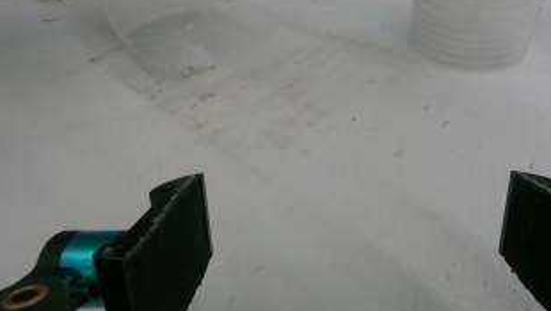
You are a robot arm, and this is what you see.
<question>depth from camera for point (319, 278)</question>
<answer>5.1 in.</answer>
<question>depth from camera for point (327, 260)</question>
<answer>5.3 in.</answer>
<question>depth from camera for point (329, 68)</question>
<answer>9.0 in.</answer>
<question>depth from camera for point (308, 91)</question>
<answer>8.4 in.</answer>
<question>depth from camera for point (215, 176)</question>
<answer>6.8 in.</answer>
